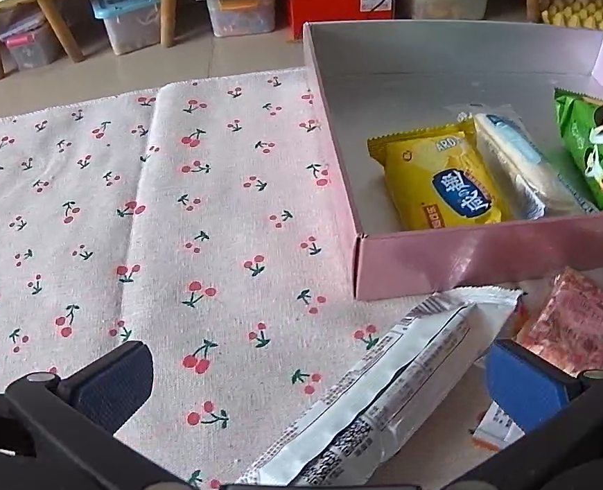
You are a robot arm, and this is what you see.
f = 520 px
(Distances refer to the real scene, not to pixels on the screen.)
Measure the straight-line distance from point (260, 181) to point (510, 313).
15.8 cm
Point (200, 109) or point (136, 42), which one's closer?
point (200, 109)
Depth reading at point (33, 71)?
105.7 cm
